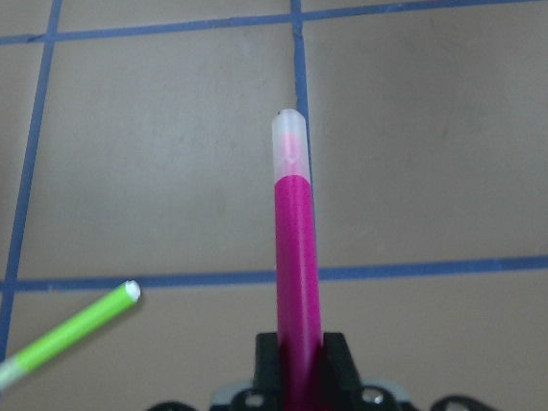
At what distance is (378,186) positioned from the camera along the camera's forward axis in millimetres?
354

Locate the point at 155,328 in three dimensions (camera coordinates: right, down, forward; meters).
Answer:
(-0.088, 0.092, 0.333)

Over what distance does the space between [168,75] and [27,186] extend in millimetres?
156

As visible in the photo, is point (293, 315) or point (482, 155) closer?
point (293, 315)

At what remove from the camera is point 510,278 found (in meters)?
0.32

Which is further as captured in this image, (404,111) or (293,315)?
(404,111)

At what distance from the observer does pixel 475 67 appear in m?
0.38

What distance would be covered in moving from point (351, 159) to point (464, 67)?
0.13 meters

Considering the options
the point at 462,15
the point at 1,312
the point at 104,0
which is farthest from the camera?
the point at 104,0

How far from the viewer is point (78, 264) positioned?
35.4 cm

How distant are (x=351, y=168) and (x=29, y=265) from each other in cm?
27.0

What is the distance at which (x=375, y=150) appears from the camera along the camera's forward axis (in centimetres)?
36.4

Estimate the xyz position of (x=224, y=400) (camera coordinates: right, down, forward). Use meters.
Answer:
(-0.013, 0.052, 0.120)

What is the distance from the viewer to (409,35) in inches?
15.67

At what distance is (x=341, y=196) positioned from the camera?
35.4 centimetres

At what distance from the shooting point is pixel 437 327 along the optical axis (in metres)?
0.32

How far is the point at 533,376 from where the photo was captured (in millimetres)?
302

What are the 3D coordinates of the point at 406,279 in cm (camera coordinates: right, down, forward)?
(9.7, 5.4, 32.9)

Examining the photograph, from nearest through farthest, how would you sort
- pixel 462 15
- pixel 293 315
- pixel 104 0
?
pixel 293 315 → pixel 462 15 → pixel 104 0

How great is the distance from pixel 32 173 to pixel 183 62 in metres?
0.17

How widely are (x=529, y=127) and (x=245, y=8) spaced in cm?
27.0

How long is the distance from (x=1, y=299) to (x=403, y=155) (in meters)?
0.34

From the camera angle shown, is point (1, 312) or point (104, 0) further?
point (104, 0)
